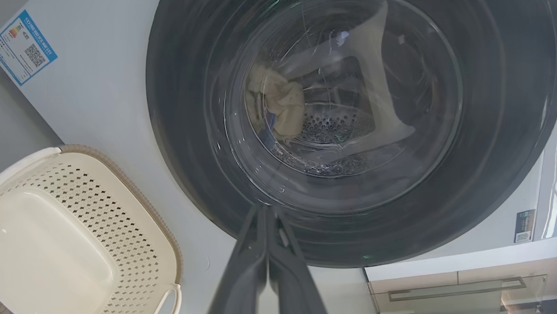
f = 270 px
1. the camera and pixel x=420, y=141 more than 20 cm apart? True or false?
True
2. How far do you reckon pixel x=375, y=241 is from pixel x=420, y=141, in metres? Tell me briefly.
A straight line from pixel x=375, y=241 to pixel x=420, y=141 would be 0.167 m long.
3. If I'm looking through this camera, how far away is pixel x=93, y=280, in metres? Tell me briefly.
From where the picture was taken, pixel x=93, y=280 is about 0.416 m away.
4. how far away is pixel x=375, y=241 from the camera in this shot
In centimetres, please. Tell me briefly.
The camera sees pixel x=375, y=241 at a depth of 43.2 cm.
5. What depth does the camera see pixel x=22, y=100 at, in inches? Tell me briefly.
From the lens, pixel x=22, y=100 is about 14.7 in away.
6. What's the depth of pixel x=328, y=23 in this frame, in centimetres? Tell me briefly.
In camera coordinates, pixel x=328, y=23 has a depth of 33.0 cm.
